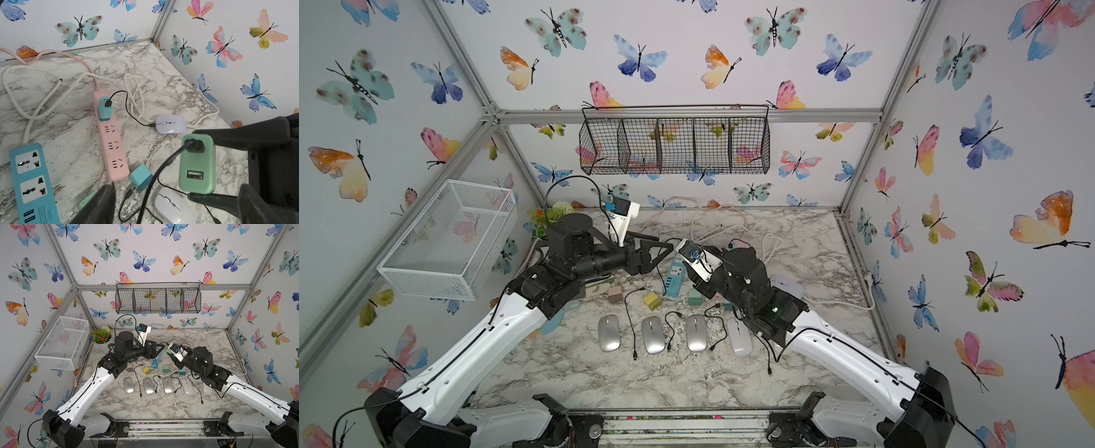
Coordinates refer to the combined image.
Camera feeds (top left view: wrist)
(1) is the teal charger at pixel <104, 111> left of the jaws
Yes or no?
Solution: Yes.
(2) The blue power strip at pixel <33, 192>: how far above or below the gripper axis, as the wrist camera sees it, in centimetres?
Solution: down by 20.3
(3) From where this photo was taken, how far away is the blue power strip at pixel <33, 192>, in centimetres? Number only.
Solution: 31.2
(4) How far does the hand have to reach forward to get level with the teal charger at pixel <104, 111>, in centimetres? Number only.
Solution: 30.2
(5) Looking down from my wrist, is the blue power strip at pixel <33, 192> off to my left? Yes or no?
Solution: Yes.
